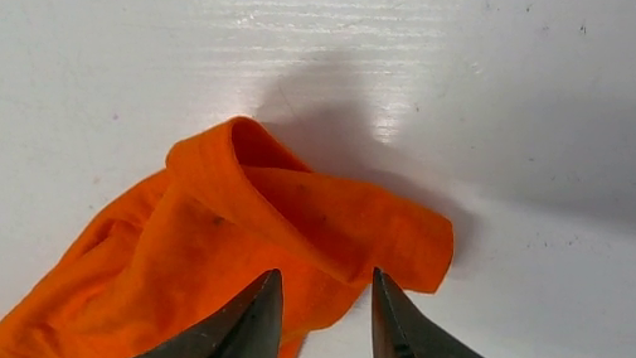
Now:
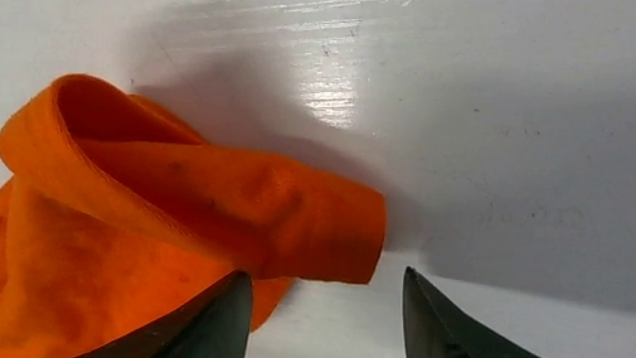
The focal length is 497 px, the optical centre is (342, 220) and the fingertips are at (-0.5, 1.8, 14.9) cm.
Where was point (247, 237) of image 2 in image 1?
[345, 248]
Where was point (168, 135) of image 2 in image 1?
[287, 163]
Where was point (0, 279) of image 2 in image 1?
[109, 271]
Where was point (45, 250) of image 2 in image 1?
[170, 247]
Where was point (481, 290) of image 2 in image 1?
[524, 304]
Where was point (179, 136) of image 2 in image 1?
[294, 164]
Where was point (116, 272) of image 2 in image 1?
[213, 273]
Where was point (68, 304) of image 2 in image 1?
[169, 296]
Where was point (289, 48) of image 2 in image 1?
[388, 103]
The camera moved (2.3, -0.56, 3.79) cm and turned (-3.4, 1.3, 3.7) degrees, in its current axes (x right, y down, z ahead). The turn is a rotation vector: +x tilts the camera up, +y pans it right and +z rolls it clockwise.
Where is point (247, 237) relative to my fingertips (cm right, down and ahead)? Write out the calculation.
In image 1: (345, 248)
Lens distortion: small
Corrected for the turn = (345, 248) rotated by (3.4, -1.3, -3.7) degrees = (335, 219)
Disparity in x = 335 - 247 = 88 px
Pixels from centre = 335 - 342 = -7 px
Depth = (focal length * move right - pixels from centre * move ahead) / disparity = (497 * 2.3 - (-7) * 3.79) / 88 = (1143.1 - (-26.53)) / 88 = 1169.63 / 88 = 13.3 cm
Right of the camera = (x - centre x) * depth / focal length = (247 - 342) * 13.3 / 497 = -2.5 cm
Down from the camera = (y - centre y) * depth / focal length = (237 - 220) * 13.3 / 497 = 0.5 cm
From the fingertips = (right, down, depth) - fingertips = (-2.5, 0.5, 13.3) - (-0.5, 1.8, 14.9) = (-2.0, -1.3, -1.6) cm
Would closing now pinch that exact spot? no
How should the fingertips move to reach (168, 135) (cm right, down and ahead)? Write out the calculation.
In image 1: (287, 163)
Lens distortion: small
Corrected for the turn = (287, 163) rotated by (3.4, -1.3, -3.7) degrees = (270, 137)
Disparity in x = 270 - 168 = 102 px
Pixels from centre = 270 - 342 = -72 px
Depth = (focal length * move right - pixels from centre * move ahead) / disparity = (497 * 2.3 - (-72) * 3.79) / 102 = (1143.1 - (-272.88)) / 102 = 1415.98 / 102 = 13.9 cm
Right of the camera = (x - centre x) * depth / focal length = (168 - 342) * 13.9 / 497 = -4.9 cm
Down from the camera = (y - centre y) * depth / focal length = (135 - 220) * 13.9 / 497 = -2.4 cm
From the fingertips = (right, down, depth) - fingertips = (-4.9, -2.4, 13.9) - (-0.5, 1.8, 14.9) = (-4.4, -4.2, -1.0) cm
Would closing now pinch that exact spot? no
